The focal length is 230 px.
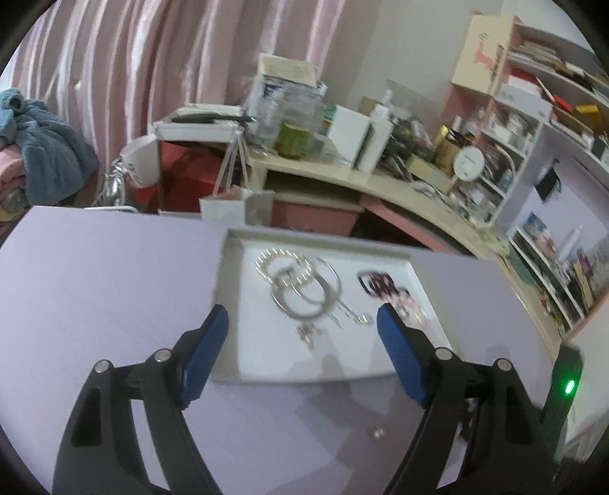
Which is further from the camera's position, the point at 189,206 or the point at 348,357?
the point at 189,206

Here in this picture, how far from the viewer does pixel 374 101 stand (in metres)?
0.842

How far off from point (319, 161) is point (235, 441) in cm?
71.3

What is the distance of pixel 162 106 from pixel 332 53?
0.669 m

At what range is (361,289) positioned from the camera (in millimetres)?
309

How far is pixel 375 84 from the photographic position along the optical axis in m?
0.815

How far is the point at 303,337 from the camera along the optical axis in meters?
0.234

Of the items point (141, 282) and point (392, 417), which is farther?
point (141, 282)

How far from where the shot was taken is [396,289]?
0.325 meters

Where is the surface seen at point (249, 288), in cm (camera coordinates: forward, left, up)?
(26.3, 6.2, -4.5)

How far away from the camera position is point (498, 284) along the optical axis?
455 millimetres

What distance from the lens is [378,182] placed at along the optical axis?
2.398 ft

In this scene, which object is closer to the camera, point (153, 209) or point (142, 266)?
point (142, 266)

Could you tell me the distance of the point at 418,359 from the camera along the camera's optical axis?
72 mm

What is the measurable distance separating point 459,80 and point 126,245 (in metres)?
1.434

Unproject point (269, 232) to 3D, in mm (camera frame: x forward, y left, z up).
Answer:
(308, 45, 22)

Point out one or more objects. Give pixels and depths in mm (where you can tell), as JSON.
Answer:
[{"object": "pearl bracelet", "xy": [271, 263]}, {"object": "cluttered curved desk", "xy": [342, 179], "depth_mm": 647}]

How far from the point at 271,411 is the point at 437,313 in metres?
0.262
